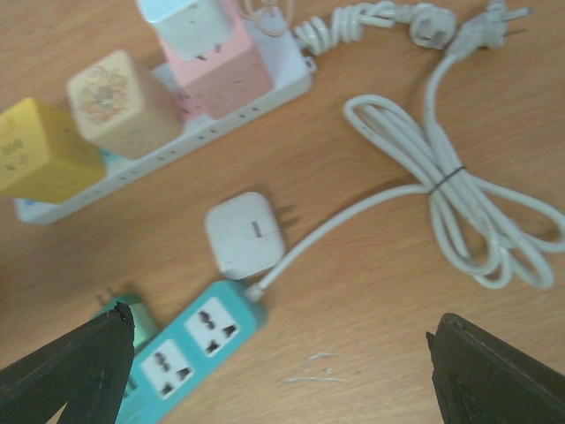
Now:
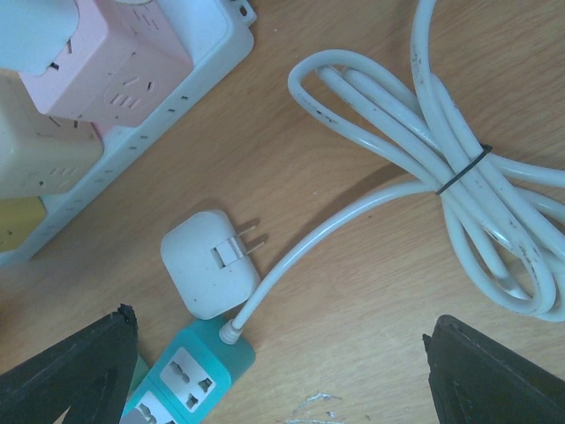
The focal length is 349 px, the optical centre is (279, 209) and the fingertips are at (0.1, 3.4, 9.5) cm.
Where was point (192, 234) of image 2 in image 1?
[238, 208]
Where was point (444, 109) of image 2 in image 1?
[442, 138]
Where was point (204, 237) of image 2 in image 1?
[247, 211]
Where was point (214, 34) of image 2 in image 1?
[294, 71]
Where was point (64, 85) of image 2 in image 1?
[203, 71]
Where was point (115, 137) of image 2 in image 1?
[194, 124]
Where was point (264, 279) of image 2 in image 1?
[291, 250]
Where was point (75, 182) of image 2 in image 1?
[146, 153]
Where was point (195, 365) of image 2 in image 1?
[223, 313]
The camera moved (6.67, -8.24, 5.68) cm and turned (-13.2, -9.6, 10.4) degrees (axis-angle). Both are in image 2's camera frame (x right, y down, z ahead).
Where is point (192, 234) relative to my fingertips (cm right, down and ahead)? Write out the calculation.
In image 1: (238, 208)
Lens distortion: small
With the camera's turn undone = (238, 208) rotated by (13.2, 9.6, -10.4) degrees = (289, 129)
Parallax in y = 129 - 234 = -105 px
Pixels from centre = 129 - 209 = -80 px
Depth = (focal length * move down - pixels from centre * move ahead) / parallax = (349 * (-8.24) - (-80) * 5.68) / (-105) = (-2875.76 - (-454.4)) / (-105) = -2421.36 / (-105) = 23.1 cm
Right of the camera = (x - centre x) * depth / focal length = (192 - 279) * 23.1 / 349 = -5.8 cm
Down from the camera = (y - centre y) * depth / focal length = (234 - 209) * 23.1 / 349 = 1.7 cm
From the fingertips = (right, down, depth) - fingertips = (-5.8, 1.7, 23.1) - (0.1, 3.4, 9.5) = (-5.9, -1.7, 13.6) cm
Between the fingers? no
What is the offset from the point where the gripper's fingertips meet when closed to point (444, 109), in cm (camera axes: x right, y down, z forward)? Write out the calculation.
In image 1: (442, 138)
Lens distortion: small
With the camera's turn undone = (442, 138) rotated by (13.2, 9.6, -10.4) degrees = (513, -5)
Parallax in y = -5 - 109 = -114 px
Pixels from centre = -5 - 209 = -214 px
Depth = (focal length * move down - pixels from centre * move ahead) / parallax = (349 * (-8.24) - (-214) * 5.68) / (-114) = (-2875.76 - (-1215.52)) / (-114) = -1660.24 / (-114) = 14.6 cm
Right of the camera = (x - centre x) * depth / focal length = (444 - 279) * 14.6 / 349 = 6.9 cm
Down from the camera = (y - centre y) * depth / focal length = (109 - 209) * 14.6 / 349 = -4.2 cm
From the fingertips = (right, down, depth) - fingertips = (6.9, -4.2, 14.6) - (0.1, 3.4, 9.5) = (6.8, -7.6, 5.1) cm
Between the fingers? no
